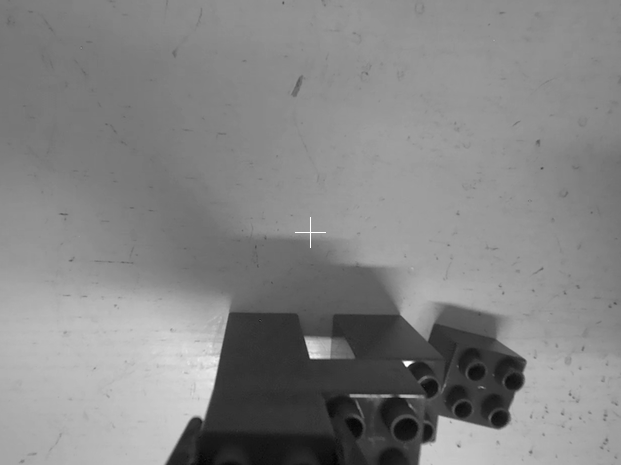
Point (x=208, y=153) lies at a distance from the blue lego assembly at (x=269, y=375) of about 8.6 cm.
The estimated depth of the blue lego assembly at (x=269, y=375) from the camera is 10.1 cm.
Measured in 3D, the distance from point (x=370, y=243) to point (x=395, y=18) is 8.5 cm.
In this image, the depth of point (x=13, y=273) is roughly 13.0 cm.
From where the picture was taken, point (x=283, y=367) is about 10.6 cm away.
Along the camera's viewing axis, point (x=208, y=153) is 13.8 cm out.
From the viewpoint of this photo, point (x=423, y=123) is 15.0 cm away.
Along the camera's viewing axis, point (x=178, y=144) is 13.5 cm out.
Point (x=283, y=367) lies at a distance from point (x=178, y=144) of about 9.3 cm.
